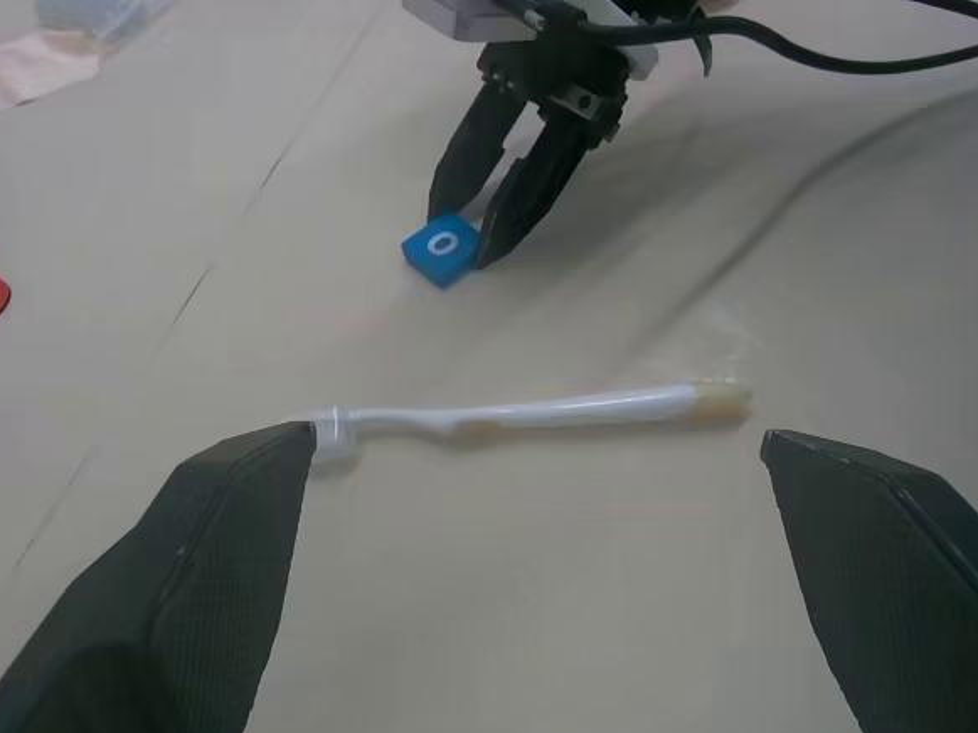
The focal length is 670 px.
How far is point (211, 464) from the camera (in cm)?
7.4
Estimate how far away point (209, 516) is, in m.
0.07
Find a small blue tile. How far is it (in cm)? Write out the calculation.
Position in the image: (441, 251)
Edge pixels: (419, 270), (473, 228)
Size in the image = √((473 − 419)² + (270 − 228)²) = 68 px
Physical size ≈ 3.4 cm
Distance from the camera = focal length × physical size ÷ size in the image = 670 × 3.4 ÷ 68 = 33.5 cm
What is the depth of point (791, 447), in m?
0.10
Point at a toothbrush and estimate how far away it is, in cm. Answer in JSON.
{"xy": [696, 400], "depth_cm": 25.3}
